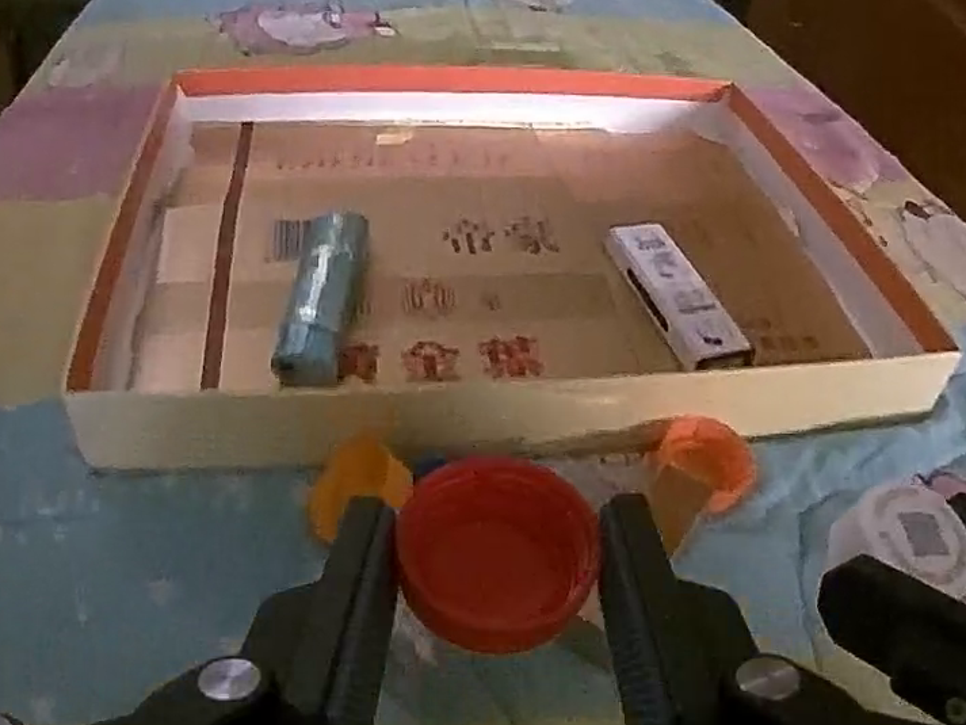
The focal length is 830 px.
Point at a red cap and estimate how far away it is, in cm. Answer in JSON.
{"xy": [499, 546], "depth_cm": 11.8}
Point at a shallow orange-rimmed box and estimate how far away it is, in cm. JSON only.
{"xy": [499, 174], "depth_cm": 38.2}
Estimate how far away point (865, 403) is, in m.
0.27
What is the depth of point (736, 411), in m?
0.26
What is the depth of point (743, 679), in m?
0.08
